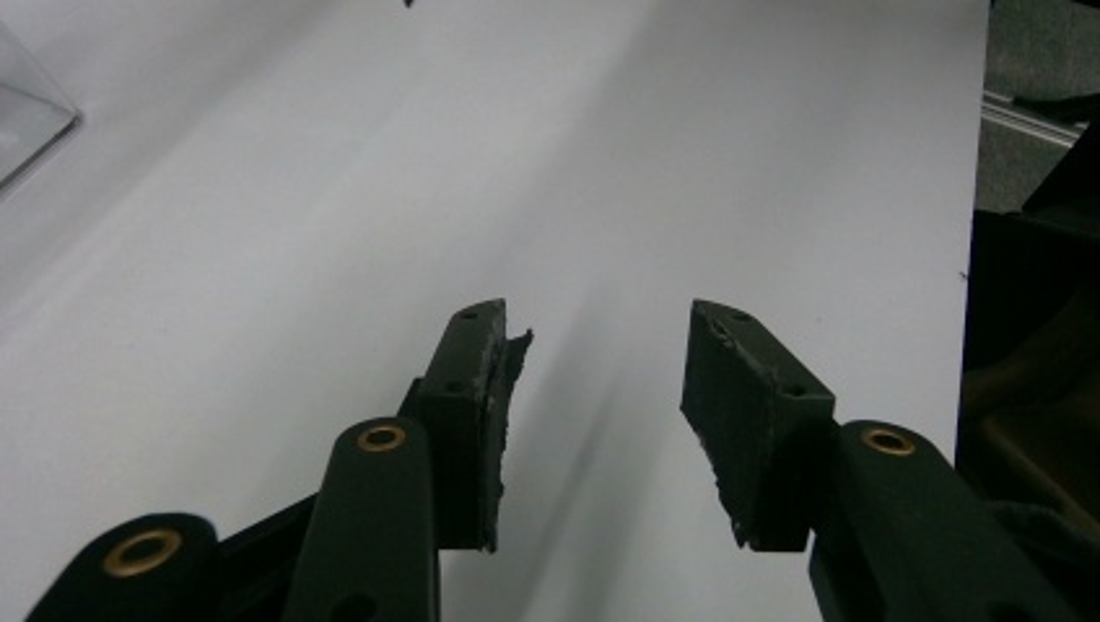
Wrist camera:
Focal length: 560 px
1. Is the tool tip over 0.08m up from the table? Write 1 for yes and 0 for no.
0
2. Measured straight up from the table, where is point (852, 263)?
0.000m
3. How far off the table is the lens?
0.153m
